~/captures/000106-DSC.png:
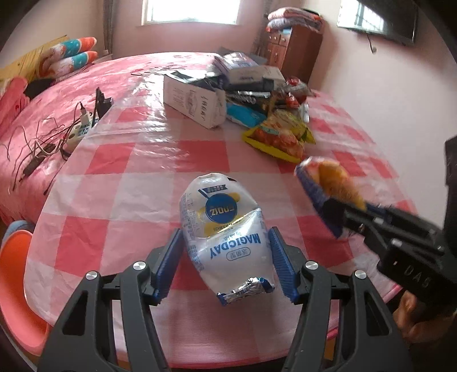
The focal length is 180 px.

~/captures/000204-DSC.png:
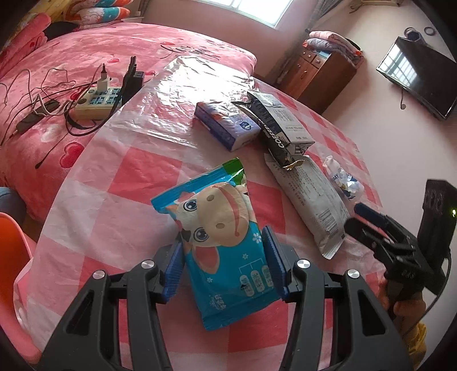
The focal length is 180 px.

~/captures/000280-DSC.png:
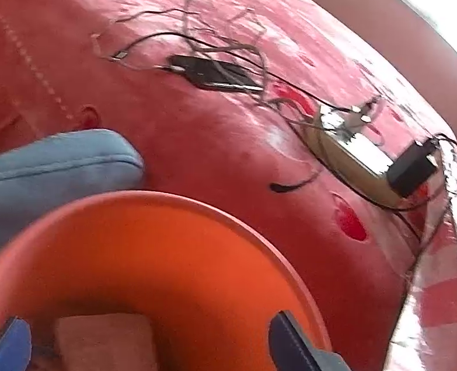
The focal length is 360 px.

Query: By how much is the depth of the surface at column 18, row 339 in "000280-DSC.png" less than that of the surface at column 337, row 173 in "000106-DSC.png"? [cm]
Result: 4.2cm.
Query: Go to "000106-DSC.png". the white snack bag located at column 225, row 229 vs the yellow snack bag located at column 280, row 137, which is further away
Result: The yellow snack bag.
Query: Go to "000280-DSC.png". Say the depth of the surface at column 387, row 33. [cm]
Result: Roughly 239.4cm.
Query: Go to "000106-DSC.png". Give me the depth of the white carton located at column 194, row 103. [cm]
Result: Roughly 21.6cm.
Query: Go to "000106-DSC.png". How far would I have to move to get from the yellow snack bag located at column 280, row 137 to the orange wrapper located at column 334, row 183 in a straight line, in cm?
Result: Roughly 8.4cm.
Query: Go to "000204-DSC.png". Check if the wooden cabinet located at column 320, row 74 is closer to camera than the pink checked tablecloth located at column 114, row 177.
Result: No.
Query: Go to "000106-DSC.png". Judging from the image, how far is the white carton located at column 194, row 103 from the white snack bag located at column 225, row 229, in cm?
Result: Roughly 18.3cm.
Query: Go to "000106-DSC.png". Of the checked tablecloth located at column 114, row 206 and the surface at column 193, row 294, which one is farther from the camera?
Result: The checked tablecloth located at column 114, row 206.
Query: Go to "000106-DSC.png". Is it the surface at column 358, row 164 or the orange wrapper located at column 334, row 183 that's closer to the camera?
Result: The orange wrapper located at column 334, row 183.
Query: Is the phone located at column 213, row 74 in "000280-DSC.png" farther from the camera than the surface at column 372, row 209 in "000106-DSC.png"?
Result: Yes.
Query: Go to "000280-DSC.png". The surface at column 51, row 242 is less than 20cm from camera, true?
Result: Yes.
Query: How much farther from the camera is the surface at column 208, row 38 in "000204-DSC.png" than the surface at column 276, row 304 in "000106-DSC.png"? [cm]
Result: 102.8cm.
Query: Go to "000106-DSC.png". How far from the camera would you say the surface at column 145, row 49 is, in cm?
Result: Roughly 181.8cm.
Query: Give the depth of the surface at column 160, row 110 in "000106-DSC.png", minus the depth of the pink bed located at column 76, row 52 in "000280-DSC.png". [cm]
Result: -13.8cm.
